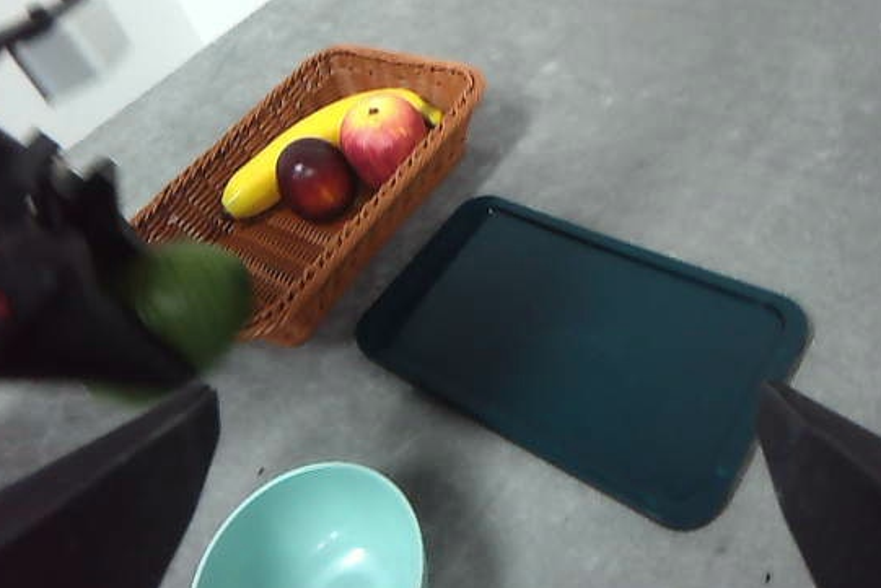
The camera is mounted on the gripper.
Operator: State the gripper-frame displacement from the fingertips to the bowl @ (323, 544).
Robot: 3.6 inches left, 9.6 inches down and 8.6 inches forward
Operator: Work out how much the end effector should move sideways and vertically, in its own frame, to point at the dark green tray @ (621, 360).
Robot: 3.3 inches right and 6.9 inches down
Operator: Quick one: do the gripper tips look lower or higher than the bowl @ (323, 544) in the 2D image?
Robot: higher
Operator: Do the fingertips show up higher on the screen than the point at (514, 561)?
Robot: yes
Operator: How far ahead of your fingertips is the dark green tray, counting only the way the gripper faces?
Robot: 11.8 inches
